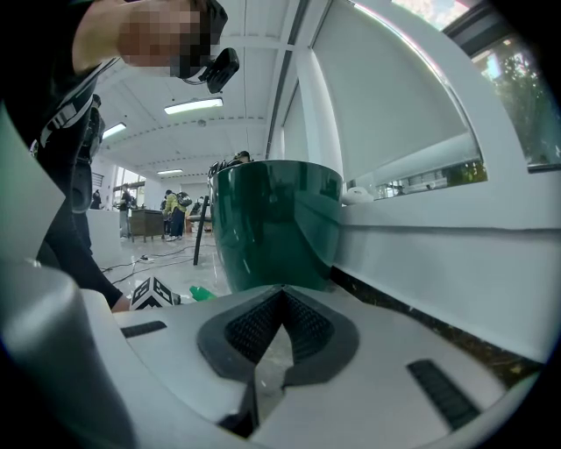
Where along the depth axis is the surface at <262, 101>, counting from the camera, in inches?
It's roughly 85.3 inches from the lens.

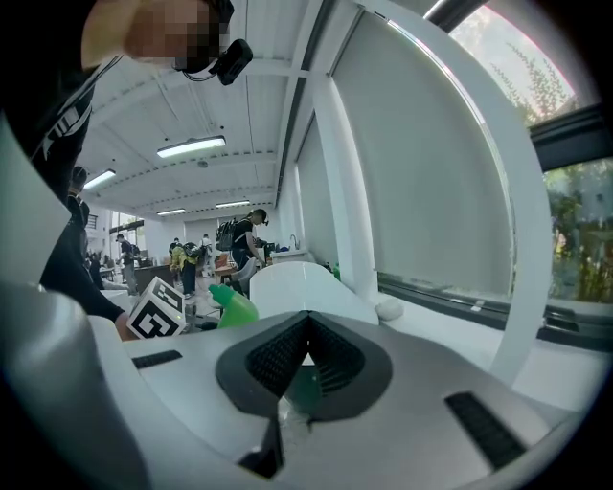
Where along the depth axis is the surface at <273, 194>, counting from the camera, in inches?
It's roughly 175.7 inches from the lens.

